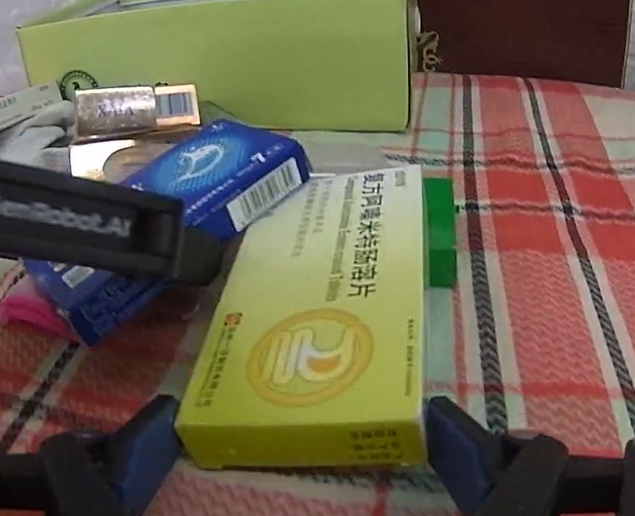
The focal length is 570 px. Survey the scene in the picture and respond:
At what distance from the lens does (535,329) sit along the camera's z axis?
0.206 m

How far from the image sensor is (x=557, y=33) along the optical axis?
1.447 ft

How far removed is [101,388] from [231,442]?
7.8 cm

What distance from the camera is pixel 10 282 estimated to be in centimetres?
24.3

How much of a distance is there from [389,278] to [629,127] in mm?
296

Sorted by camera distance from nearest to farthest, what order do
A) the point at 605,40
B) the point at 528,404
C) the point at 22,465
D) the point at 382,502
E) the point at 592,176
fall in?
1. the point at 22,465
2. the point at 382,502
3. the point at 528,404
4. the point at 592,176
5. the point at 605,40

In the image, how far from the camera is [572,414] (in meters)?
0.170

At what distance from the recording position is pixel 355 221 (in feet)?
0.594

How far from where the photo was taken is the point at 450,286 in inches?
9.07

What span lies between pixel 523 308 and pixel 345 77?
0.625 feet

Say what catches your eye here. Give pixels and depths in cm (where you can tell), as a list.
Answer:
- yellow-green medicine box (320, 329): 14.8 cm
- small green block (438, 228)

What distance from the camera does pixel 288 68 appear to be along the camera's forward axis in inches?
13.51

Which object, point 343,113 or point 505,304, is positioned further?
point 343,113

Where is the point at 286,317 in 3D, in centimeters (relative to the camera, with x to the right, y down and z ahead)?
(-0.8, 1.6, 15.4)

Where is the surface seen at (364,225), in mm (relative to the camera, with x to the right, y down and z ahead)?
(14, -10, 178)

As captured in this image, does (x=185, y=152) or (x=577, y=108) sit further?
(x=577, y=108)

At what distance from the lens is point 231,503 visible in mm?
149
